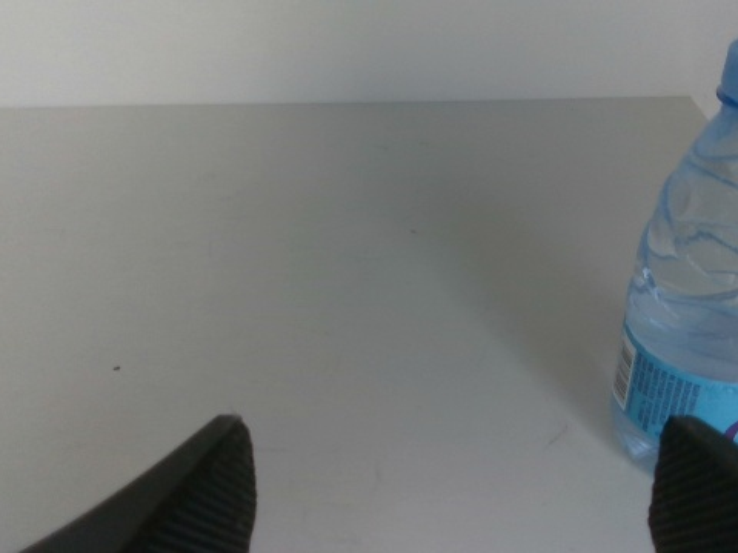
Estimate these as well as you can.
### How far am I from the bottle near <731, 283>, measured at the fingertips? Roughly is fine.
approx 0.14 m

